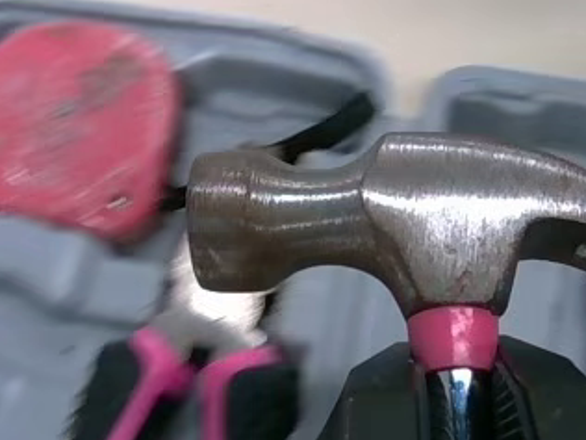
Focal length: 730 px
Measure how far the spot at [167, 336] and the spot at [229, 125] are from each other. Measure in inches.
2.6in
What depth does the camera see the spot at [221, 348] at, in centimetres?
16.4cm
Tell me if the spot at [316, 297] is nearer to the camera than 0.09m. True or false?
False
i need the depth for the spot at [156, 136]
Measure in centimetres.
18.9cm
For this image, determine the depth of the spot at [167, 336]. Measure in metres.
0.168m
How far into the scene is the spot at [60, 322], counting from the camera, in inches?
6.9in
